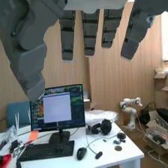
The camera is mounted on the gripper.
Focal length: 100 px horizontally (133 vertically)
the monitor at pixel (x=58, y=109) len: 535mm
the monitor at pixel (x=58, y=109) depth from viewpoint: 1024mm
